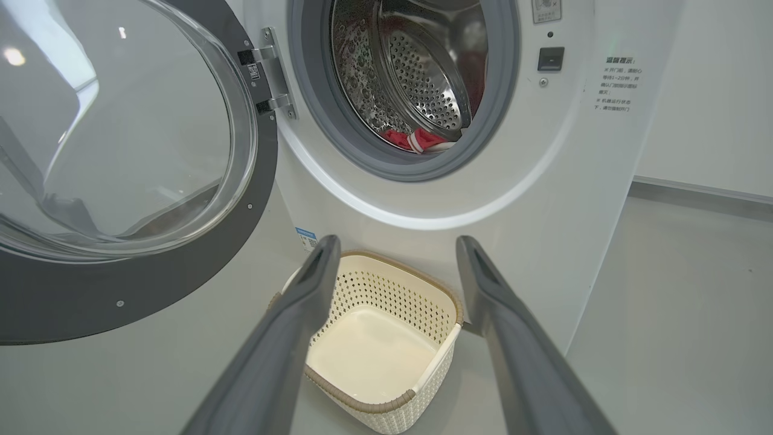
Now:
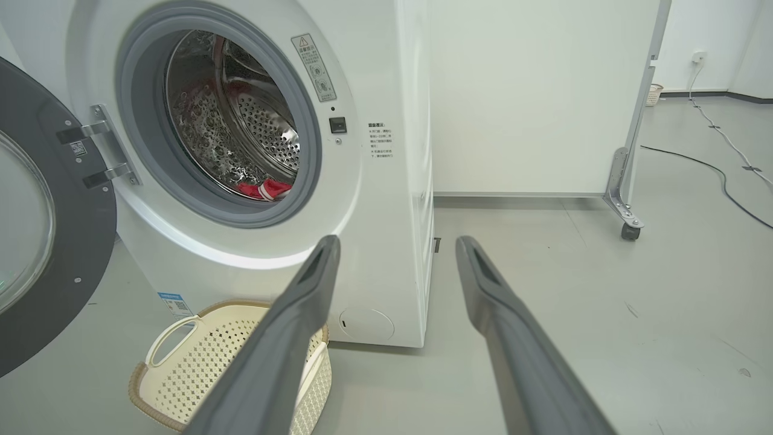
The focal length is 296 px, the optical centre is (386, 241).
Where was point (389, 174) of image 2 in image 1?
[611, 135]
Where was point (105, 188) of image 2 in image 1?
[272, 117]
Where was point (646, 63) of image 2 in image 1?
out of view
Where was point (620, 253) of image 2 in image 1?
out of view
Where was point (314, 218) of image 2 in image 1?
[479, 180]
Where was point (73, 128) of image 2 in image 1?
[249, 49]
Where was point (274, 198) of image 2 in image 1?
[424, 151]
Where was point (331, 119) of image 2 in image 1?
[542, 50]
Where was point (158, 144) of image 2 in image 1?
[319, 76]
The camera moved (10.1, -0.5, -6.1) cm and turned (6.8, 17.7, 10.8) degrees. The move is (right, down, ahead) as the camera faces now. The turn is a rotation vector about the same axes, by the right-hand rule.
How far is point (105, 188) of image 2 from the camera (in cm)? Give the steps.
Same point in image 1: (272, 117)
Lens distortion: too large to triangulate
Estimated depth: about 47.2 cm
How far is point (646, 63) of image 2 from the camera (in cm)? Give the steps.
Same point in image 1: out of view, so can't triangulate
Estimated depth: about 75.9 cm
